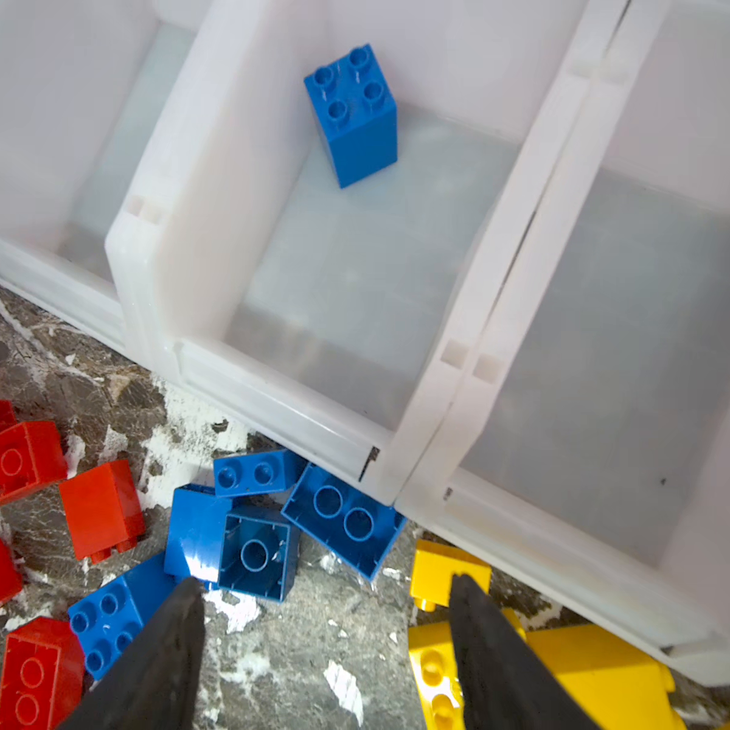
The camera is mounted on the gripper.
the blue lego @ (353, 102) physical width: 3.2 cm.
range to the blue lego @ (353, 102): 17.4 cm.
